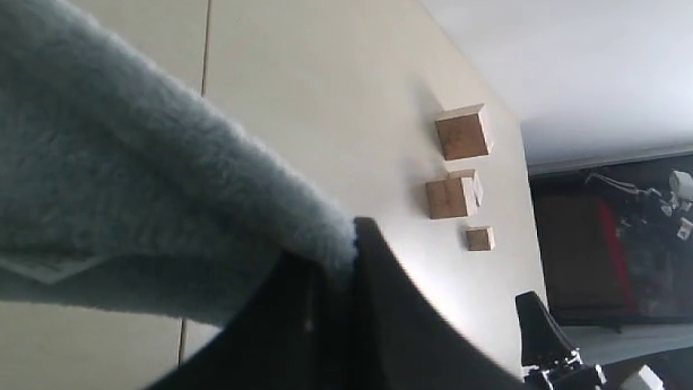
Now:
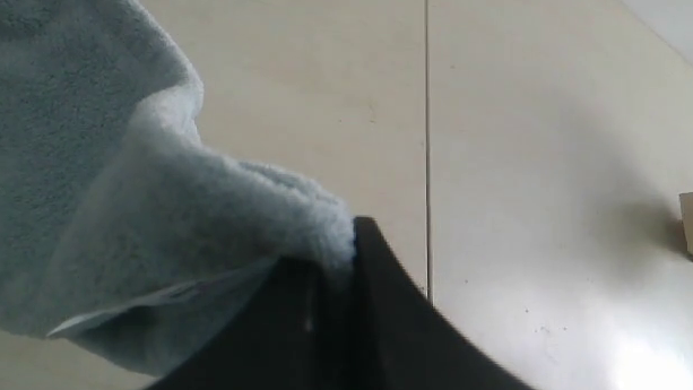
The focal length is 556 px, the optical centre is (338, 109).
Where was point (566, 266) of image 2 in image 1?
hidden
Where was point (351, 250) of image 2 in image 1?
on the gripper
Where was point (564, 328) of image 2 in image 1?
hidden
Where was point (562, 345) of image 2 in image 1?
hidden
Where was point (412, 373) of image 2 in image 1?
on the gripper
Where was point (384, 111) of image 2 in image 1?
[155, 60]
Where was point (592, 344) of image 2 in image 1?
hidden
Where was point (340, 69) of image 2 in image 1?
[104, 9]
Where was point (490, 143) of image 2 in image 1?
[267, 101]
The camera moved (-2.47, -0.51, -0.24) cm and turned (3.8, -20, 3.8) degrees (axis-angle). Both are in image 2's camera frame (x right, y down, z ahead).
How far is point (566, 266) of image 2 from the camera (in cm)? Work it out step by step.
Match in image 1: hidden, so can't triangulate
Depth by eye ~ 57.6 cm
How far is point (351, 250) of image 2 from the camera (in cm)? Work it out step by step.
Match in image 1: it moves with the camera, so can't triangulate
Depth by eye ~ 10.0 cm
